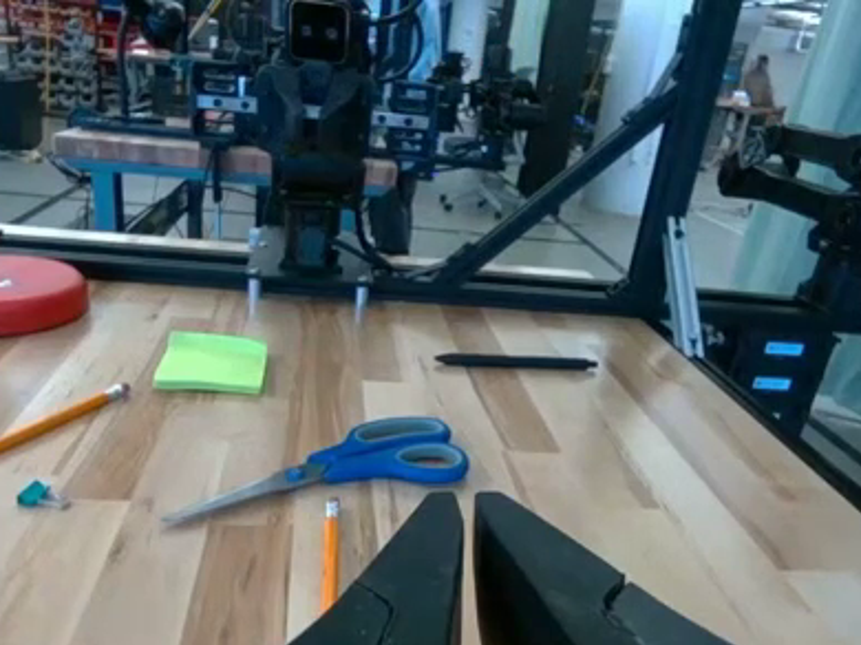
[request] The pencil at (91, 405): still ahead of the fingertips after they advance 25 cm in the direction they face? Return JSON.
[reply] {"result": true}
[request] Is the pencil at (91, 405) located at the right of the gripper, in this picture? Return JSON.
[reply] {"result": false}
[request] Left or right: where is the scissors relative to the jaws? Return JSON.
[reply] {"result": "left"}
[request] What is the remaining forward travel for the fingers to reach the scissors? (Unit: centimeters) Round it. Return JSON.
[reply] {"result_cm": 32}
